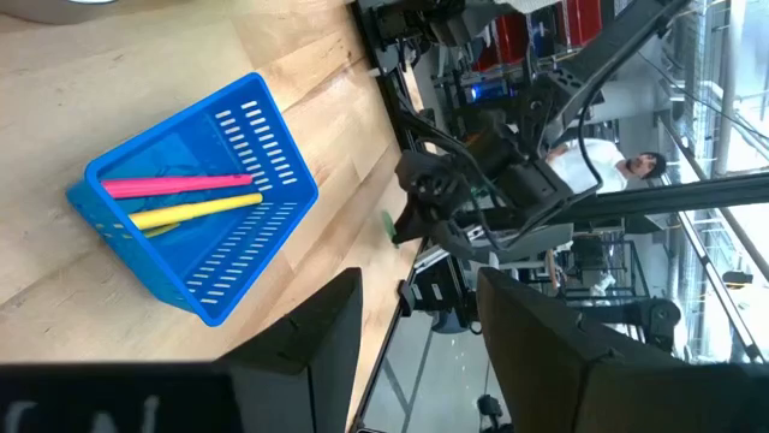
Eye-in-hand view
depth at the pink marker @ (x=124, y=188) = 23 cm
depth at the blue tray @ (x=198, y=265) = 29 cm
depth at the yellow marker @ (x=150, y=218) = 25 cm
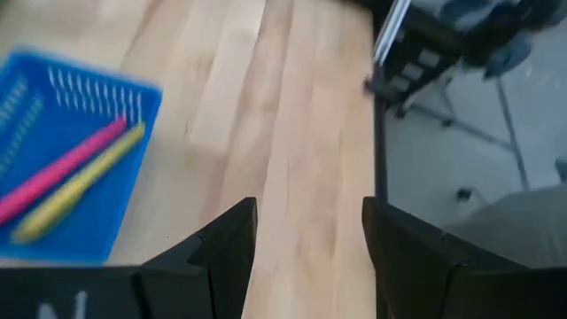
depth at the pink marker @ (x=22, y=196) = 22 cm
depth at the yellow marker @ (x=46, y=216) = 23 cm
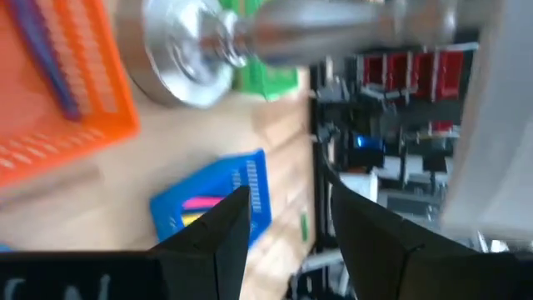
depth at the orange slotted plastic tray @ (x=45, y=141) = 17 cm
